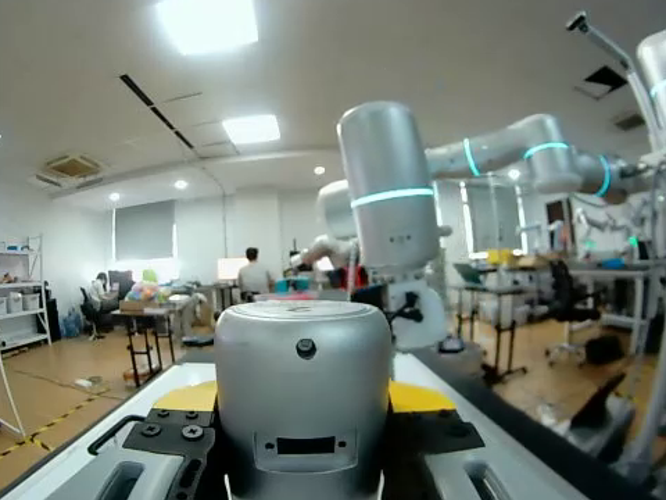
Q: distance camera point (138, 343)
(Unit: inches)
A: The depth is 121.5 inches.
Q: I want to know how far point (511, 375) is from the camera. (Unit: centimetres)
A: Roughly 191.9 centimetres.
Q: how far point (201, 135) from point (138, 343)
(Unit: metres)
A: Approximately 2.789 metres.
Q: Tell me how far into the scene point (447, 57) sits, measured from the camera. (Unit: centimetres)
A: Its depth is about 201.5 centimetres.
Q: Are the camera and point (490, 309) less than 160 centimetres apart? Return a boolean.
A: False
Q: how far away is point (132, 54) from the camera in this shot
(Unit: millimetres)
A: That's 1444 millimetres.
